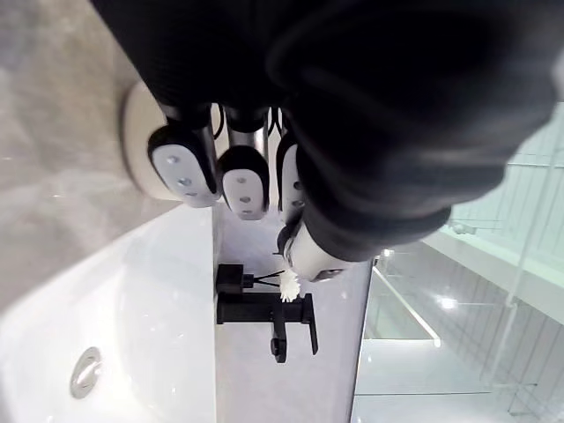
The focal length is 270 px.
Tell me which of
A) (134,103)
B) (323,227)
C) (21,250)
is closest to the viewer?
(323,227)

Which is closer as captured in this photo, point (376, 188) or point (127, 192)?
point (376, 188)

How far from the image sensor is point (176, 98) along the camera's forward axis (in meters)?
0.074

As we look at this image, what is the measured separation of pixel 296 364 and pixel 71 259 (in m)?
0.544

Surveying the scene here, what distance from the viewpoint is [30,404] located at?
0.193 m

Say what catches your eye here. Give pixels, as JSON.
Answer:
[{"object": "black faucet", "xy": [265, 312]}]

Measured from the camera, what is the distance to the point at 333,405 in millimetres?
626

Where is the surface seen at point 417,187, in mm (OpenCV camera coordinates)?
(29, -8, 60)

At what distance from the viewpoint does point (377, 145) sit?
55 millimetres

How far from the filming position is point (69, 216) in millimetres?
133

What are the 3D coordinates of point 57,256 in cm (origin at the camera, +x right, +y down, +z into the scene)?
(-11.4, 1.8, 13.2)

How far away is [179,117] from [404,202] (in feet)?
0.234

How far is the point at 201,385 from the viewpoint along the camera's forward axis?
1.374 feet

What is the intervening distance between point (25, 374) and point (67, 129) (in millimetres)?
179

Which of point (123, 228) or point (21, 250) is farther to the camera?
point (123, 228)

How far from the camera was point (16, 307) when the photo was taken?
0.139 meters

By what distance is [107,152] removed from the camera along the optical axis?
0.497 ft

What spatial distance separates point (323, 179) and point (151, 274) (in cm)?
34.3
